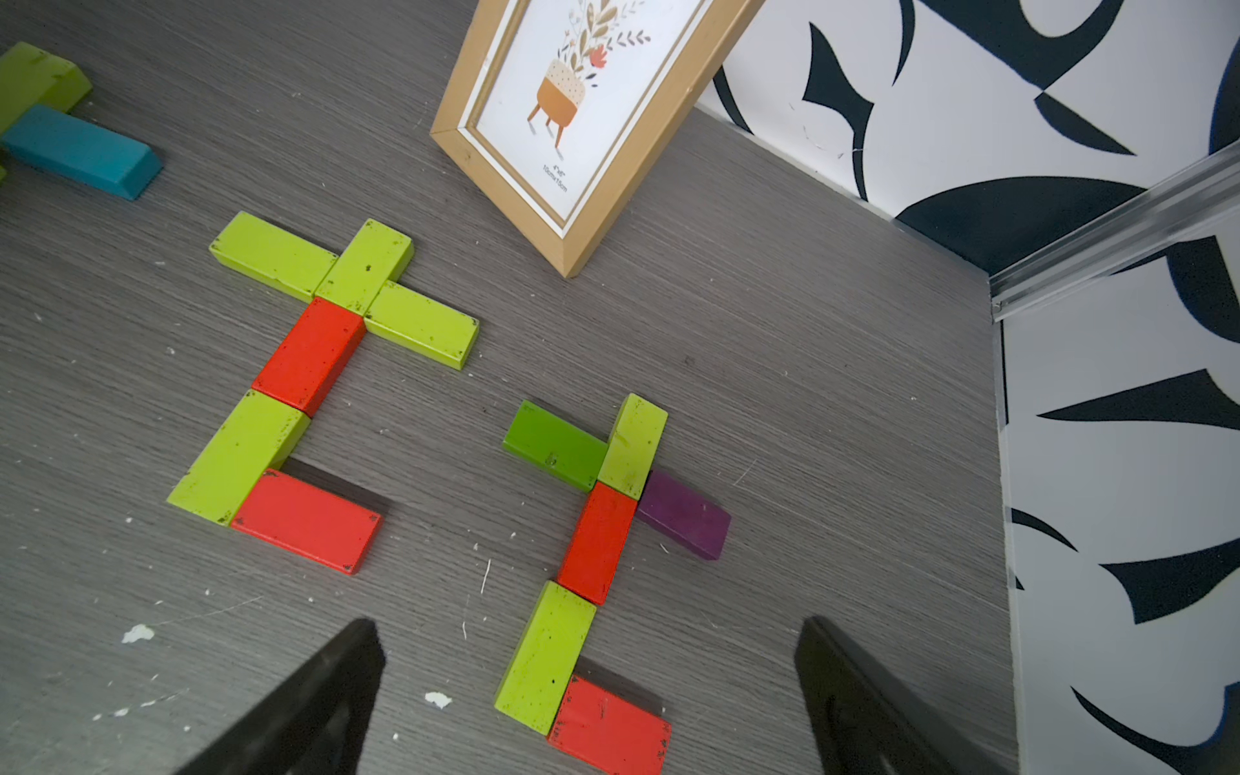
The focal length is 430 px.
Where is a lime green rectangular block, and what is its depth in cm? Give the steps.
Pixel: (553, 639)
Endpoints: (518, 646), (573, 668)
Apparent size = √((573 - 518)² + (668 - 646)²) = 59 px
True size ≈ 3.0 cm
Depth = focal length · true size / apparent size = 430 · 3.0 / 59 = 21.9 cm
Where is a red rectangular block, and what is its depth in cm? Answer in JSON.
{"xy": [604, 730], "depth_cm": 22.0}
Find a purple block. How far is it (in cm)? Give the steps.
Pixel: (673, 509)
Endpoints: (644, 490), (724, 541)
Apparent size = √((724 - 644)² + (541 - 490)²) = 95 px
True size ≈ 5.9 cm
Depth = focal length · true size / apparent size = 430 · 5.9 / 95 = 26.7 cm
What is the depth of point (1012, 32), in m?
0.33
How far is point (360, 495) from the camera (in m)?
0.24
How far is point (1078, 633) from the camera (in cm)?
32.9
